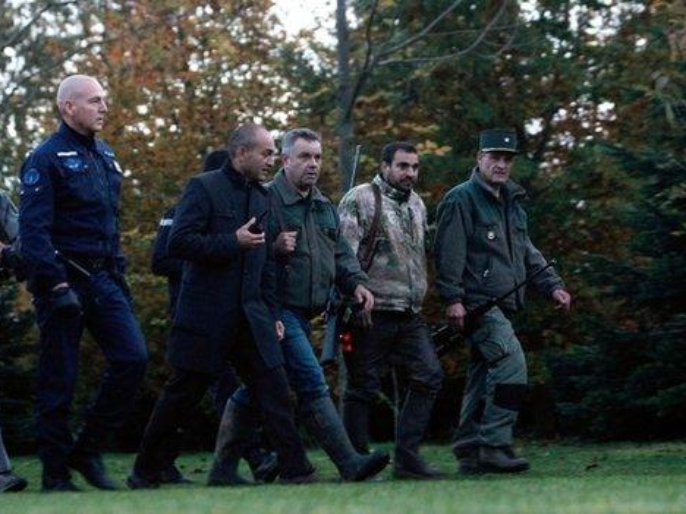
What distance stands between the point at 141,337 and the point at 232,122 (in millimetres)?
16537

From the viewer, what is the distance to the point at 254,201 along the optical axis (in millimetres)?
11589

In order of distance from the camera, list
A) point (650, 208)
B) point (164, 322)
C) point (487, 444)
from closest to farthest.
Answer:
1. point (487, 444)
2. point (650, 208)
3. point (164, 322)

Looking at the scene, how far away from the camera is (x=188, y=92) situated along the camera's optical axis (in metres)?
28.2

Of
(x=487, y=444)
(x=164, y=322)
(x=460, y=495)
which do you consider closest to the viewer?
(x=460, y=495)

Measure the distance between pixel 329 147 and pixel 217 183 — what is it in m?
14.8

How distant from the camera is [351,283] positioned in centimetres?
1256

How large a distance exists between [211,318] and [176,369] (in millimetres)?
378

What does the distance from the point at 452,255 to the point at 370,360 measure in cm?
93

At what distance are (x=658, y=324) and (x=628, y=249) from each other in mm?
1114

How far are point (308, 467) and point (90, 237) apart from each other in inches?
72.4

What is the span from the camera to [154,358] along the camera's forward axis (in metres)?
25.6

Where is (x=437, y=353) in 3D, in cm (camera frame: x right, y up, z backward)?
(64, -65, -1344)

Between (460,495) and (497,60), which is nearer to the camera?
(460,495)

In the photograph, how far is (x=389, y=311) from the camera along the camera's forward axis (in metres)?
12.9

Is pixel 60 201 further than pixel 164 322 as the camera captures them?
No

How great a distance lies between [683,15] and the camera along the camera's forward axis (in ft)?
41.6

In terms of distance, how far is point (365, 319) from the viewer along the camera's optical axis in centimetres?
1263

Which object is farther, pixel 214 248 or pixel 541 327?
pixel 541 327

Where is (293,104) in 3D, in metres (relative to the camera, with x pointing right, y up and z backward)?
(-0.69, 2.15, -28.07)

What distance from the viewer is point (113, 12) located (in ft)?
78.3

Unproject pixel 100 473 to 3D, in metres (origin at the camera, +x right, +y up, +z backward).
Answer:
(-1.42, -1.27, -11.63)

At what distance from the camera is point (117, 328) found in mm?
11339
